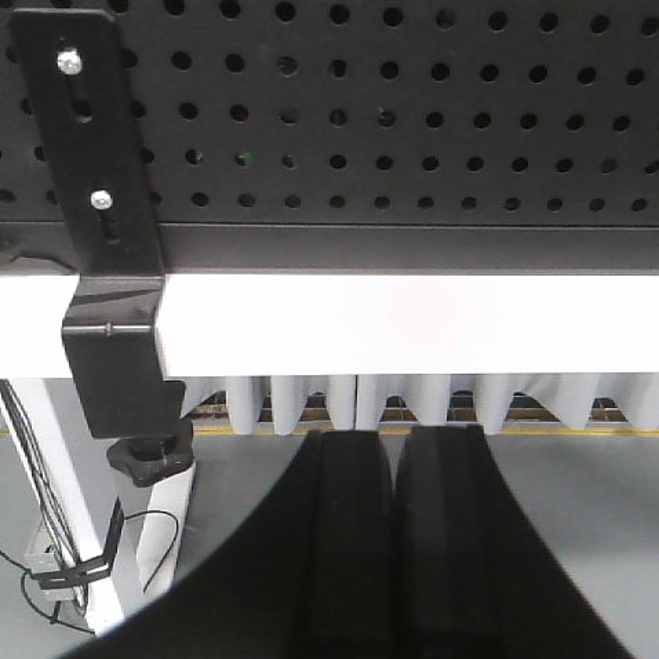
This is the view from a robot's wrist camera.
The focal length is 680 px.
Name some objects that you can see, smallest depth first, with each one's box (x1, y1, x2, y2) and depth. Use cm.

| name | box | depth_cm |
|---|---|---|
| black metal bracket | [10, 10, 193, 485] | 22.1 |
| white metal beam | [11, 379, 145, 634] | 70.7 |
| black metal bracket | [30, 500, 125, 590] | 76.9 |
| white metal beam | [136, 466, 196, 600] | 107.6 |

